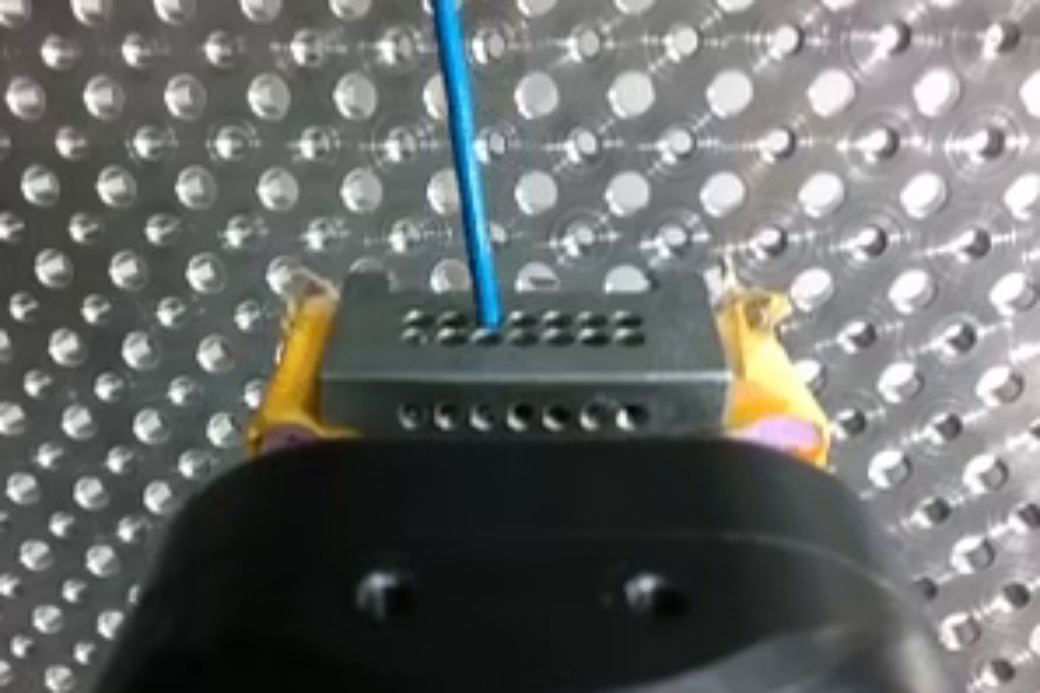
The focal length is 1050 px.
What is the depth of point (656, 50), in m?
0.216
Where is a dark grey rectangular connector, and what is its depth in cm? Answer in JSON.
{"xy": [600, 362], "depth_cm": 11.1}
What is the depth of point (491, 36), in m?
0.221
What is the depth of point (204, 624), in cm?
7.1
